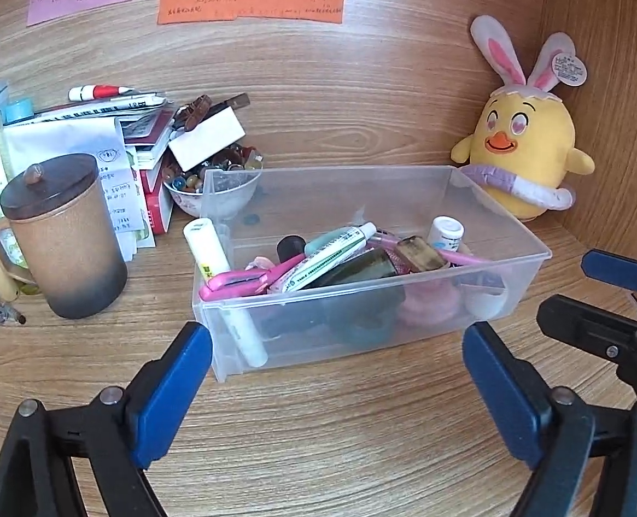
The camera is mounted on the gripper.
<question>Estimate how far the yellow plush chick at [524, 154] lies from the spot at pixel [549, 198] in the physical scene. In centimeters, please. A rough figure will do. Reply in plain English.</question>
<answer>The straight-line distance between the spot at pixel [549, 198] and the yellow plush chick at [524, 154] is 6cm.</answer>
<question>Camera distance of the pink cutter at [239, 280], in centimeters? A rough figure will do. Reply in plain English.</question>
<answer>The estimated depth of the pink cutter at [239, 280] from the camera is 17cm.</answer>
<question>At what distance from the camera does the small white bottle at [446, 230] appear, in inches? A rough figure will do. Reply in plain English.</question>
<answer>Looking through the camera, the small white bottle at [446, 230] is about 11in away.</answer>
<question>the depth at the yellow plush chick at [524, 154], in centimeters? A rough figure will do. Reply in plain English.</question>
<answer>The camera is separated from the yellow plush chick at [524, 154] by 32cm.</answer>
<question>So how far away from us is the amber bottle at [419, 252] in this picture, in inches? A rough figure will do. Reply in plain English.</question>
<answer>In camera coordinates, the amber bottle at [419, 252] has a depth of 10in.</answer>
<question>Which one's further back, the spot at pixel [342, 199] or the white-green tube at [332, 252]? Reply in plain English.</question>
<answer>Of the spot at pixel [342, 199] and the white-green tube at [332, 252], the one farther from the camera is the spot at pixel [342, 199].</answer>
